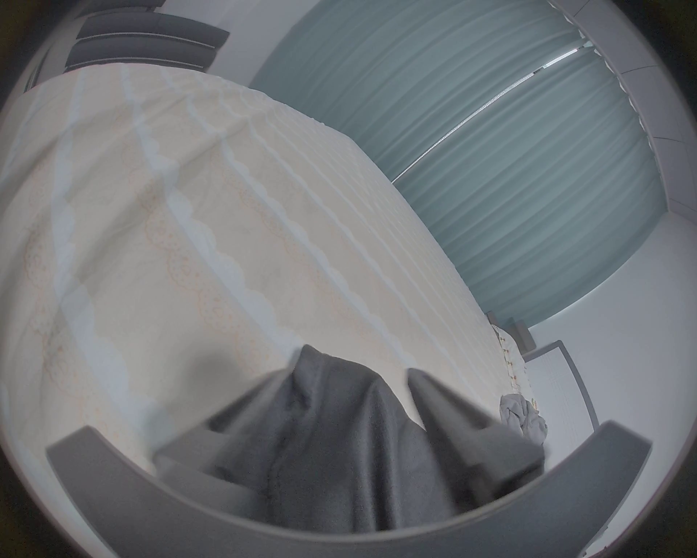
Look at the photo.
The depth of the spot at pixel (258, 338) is 9.1 centimeters.
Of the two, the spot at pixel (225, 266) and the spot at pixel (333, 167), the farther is the spot at pixel (333, 167).
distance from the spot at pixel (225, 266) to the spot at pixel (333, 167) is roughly 32.1 centimeters
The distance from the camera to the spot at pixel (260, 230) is 12.9 centimeters.
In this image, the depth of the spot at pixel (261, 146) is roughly 19.0 centimeters.
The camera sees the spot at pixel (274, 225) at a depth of 14.2 centimeters.
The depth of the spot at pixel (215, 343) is 7.4 centimeters.
